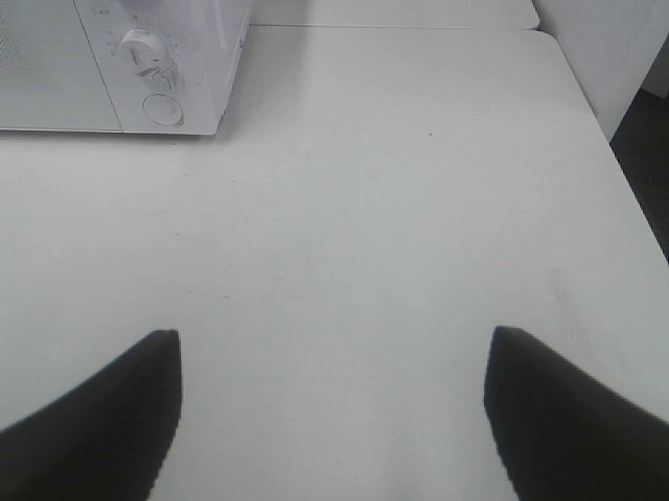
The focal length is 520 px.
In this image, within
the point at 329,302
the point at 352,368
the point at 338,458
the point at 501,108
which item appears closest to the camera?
the point at 338,458

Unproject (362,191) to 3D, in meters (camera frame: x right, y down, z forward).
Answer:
(0.026, -0.036, 0.488)

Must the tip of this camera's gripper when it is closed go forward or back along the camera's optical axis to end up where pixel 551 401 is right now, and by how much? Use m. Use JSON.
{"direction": "back", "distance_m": 0.029}

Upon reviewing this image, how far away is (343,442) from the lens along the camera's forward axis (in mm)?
335

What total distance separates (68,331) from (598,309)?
0.399 metres

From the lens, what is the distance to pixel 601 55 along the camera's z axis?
57.1 centimetres

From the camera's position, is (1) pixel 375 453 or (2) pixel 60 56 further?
(2) pixel 60 56

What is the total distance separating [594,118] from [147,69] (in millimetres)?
453

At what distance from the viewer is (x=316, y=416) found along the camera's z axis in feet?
1.135

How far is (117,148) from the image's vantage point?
52.5 centimetres

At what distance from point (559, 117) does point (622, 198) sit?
0.126m

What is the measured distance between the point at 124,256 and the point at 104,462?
1.247 feet

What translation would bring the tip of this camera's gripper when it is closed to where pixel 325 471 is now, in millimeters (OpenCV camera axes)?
(-5, 117, 203)

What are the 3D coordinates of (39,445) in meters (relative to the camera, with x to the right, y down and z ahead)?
(-0.040, 0.029, 0.072)

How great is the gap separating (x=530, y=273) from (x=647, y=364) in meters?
0.101

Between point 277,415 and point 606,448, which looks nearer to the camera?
point 606,448

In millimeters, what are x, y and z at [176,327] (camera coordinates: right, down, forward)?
(-118, 72, 391)

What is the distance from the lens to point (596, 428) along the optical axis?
0.255 feet

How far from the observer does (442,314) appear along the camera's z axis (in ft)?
1.308

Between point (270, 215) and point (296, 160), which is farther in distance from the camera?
point (296, 160)

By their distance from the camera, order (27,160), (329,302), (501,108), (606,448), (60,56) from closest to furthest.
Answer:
(606,448) → (329,302) → (60,56) → (27,160) → (501,108)

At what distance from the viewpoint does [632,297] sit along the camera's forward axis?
1.349 feet

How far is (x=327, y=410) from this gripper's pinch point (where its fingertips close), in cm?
24.5

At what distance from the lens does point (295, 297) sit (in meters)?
0.408

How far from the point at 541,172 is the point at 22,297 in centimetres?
46.5

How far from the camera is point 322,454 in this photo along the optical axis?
330mm

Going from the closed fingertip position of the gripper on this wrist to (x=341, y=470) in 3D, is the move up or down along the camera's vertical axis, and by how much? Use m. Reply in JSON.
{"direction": "down", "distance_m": 0.117}
